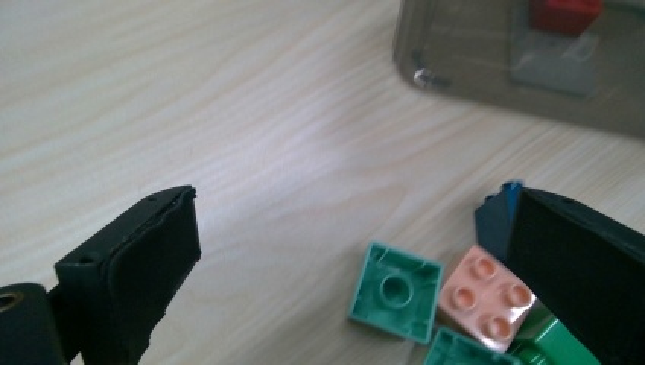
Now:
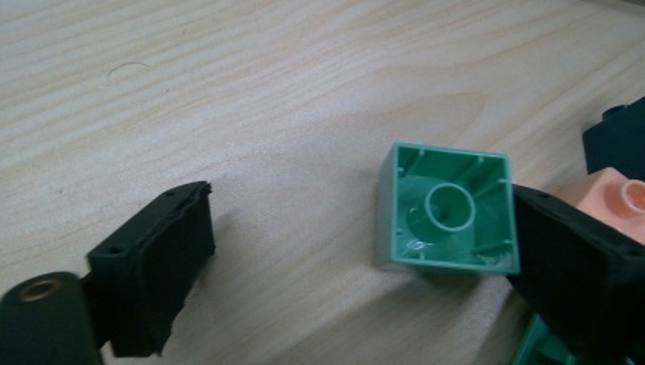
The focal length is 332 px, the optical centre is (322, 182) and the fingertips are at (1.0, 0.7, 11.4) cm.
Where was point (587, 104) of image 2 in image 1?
[477, 189]
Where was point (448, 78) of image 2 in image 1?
[379, 176]
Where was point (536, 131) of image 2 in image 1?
[441, 212]
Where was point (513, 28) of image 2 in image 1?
[427, 132]
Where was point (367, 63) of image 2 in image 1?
[321, 167]
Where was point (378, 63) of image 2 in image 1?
[329, 167]
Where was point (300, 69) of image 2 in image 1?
[275, 175]
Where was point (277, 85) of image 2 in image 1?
[259, 189]
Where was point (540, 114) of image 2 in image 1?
[445, 199]
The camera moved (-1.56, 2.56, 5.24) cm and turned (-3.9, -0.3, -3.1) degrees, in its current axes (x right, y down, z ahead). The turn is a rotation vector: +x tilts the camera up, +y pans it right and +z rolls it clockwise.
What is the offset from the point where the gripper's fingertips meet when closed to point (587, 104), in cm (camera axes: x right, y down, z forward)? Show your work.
Same point in image 1: (477, 189)
Lens distortion: small
Corrected for the turn = (477, 189) rotated by (3.9, 0.3, 3.1) degrees = (479, 175)
Shift in x = 479 - 587 = -108 px
Pixels from centre = 479 - 322 = 157 px
Depth = (focal length * move right - pixels from centre * move ahead) / shift = (332 * (-1.56) - 157 * 5.24) / (-108) = (-517.92 - 822.68) / (-108) = -1340.6 / (-108) = 12.4 cm
Right of the camera ≈ 10.1 cm
Down from the camera ≈ -3.0 cm
Offset = (right, down, depth) - fingertips = (10.1, -3.0, 12.4) - (1.0, 0.7, 11.4) = (9.1, -3.7, 1.0) cm
Would closing now pinch that exact spot? no
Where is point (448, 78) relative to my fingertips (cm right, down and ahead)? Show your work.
Same point in image 1: (379, 176)
Lens distortion: small
Corrected for the turn = (379, 176) rotated by (3.9, 0.3, 3.1) degrees = (382, 156)
Shift in y = 156 - 78 = 78 px
Pixels from centre = 156 - 182 = -26 px
Depth = (focal length * move down - pixels from centre * move ahead) / shift = (332 * 2.56 - (-26) * 5.24) / 78 = (849.92 - (-136.24)) / 78 = 986.16 / 78 = 12.6 cm
Right of the camera = (x - centre x) * depth / focal length = (448 - 322) * 12.6 / 332 = 4.8 cm
Down from the camera = (y - centre y) * depth / focal length = (78 - 182) * 12.6 / 332 = -3.9 cm
Offset = (right, down, depth) - fingertips = (4.8, -3.9, 12.6) - (1.0, 0.7, 11.4) = (3.8, -4.6, 1.2) cm
Would closing now pinch that exact spot? no
